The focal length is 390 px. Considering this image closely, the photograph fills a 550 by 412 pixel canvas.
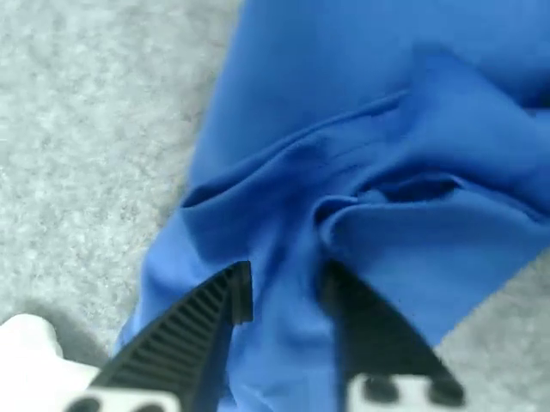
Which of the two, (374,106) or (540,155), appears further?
(374,106)

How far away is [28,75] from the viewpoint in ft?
0.55

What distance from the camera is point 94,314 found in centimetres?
18.6

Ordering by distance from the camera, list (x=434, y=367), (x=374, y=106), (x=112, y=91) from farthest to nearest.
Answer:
(x=112, y=91), (x=374, y=106), (x=434, y=367)

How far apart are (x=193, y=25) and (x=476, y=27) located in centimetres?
9.6

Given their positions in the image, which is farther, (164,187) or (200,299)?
(164,187)

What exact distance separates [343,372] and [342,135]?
0.08 m

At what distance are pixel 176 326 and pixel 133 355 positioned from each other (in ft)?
0.04

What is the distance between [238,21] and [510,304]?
0.14 m

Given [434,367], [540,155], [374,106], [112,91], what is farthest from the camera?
[112,91]

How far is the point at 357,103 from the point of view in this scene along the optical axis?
13.2cm

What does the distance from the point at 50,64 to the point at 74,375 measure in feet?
0.45

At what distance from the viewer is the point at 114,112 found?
6.31 inches

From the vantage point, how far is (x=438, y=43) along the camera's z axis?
0.12 metres

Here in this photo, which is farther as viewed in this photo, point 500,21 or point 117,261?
point 117,261

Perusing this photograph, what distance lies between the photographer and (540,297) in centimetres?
13.4

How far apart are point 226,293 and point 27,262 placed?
0.13 metres

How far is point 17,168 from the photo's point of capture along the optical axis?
0.588 feet

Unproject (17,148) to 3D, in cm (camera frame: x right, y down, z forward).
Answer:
(-11.6, -2.7, 17.7)

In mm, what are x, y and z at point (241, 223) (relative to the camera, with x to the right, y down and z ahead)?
(-12, 6, 140)

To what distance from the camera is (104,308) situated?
0.18m

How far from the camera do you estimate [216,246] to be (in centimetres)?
14.2

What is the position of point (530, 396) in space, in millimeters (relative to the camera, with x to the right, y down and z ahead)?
(94, 69, 141)
